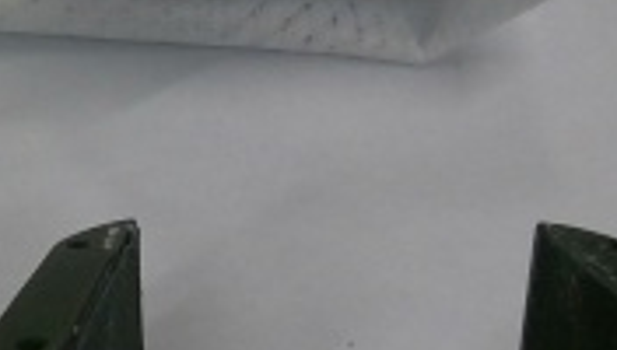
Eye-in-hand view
(1) What is the distance between the camera and the spot at pixel column 601, row 313? In inches, please.
Solution: 3.3
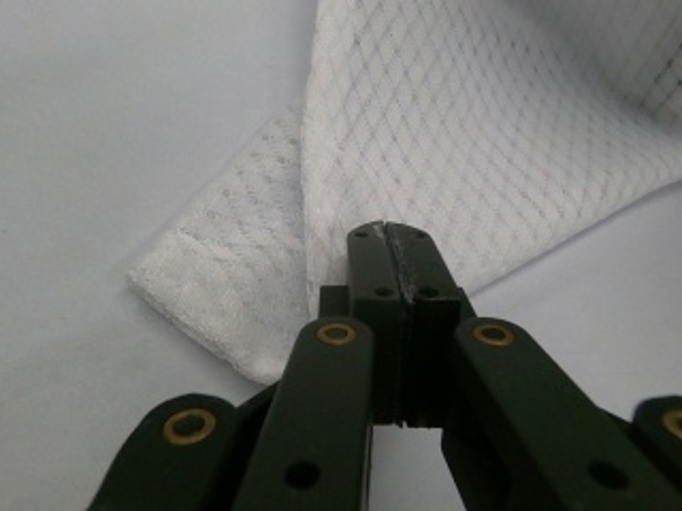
(2) What is the distance between the camera and the spot at pixel column 169, row 56? In inches, please.
Solution: 4.7
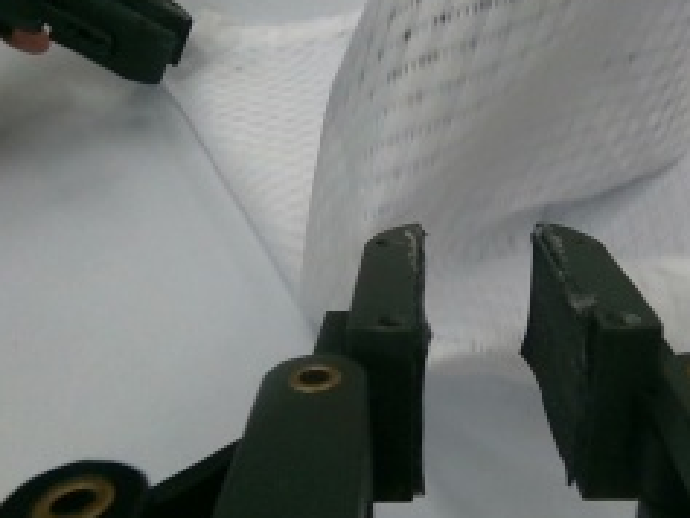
(3) What is the distance between the camera and the spot at pixel column 269, row 16? In inches, please.
Solution: 12.2
